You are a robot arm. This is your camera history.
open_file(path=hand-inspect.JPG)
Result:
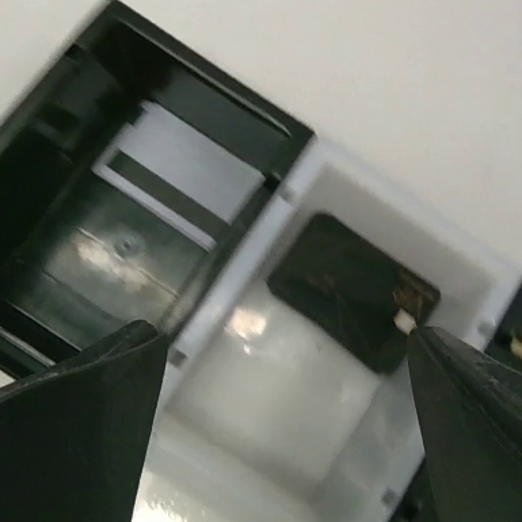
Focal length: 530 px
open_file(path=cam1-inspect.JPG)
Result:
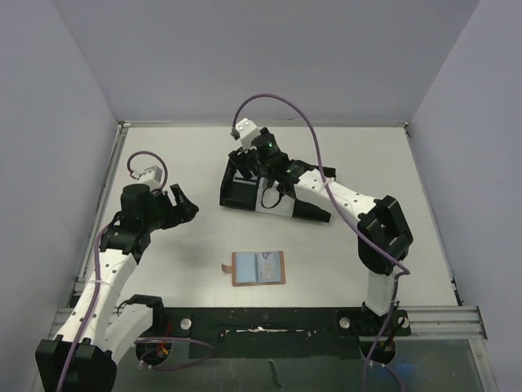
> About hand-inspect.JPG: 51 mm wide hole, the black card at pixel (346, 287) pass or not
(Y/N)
N
